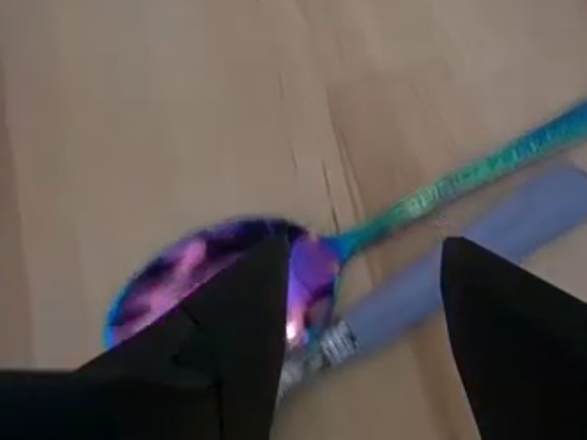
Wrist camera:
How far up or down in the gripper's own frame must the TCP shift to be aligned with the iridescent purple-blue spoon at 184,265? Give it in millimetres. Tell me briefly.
It's 22 millimeters down in the gripper's frame.
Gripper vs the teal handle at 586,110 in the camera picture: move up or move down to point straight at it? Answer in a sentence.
To line up on the teal handle at 586,110, the camera view shows the gripper should go up.
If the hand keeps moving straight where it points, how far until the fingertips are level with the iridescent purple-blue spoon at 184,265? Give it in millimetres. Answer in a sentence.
In the pointing direction, the distance still to close between the jaws and the iridescent purple-blue spoon at 184,265 is 39 millimeters.
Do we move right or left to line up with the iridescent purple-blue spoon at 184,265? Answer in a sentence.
To bring the tool in line with the iridescent purple-blue spoon at 184,265, nudge it left.
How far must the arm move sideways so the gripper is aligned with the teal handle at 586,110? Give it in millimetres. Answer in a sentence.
Compared with the fingertips, the teal handle at 586,110 sits off to the side by 74 millimeters right.
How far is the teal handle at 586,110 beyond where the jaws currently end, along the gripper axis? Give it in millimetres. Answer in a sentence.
The gripper's remaining advance to be level with the teal handle at 586,110 is 82 millimeters.
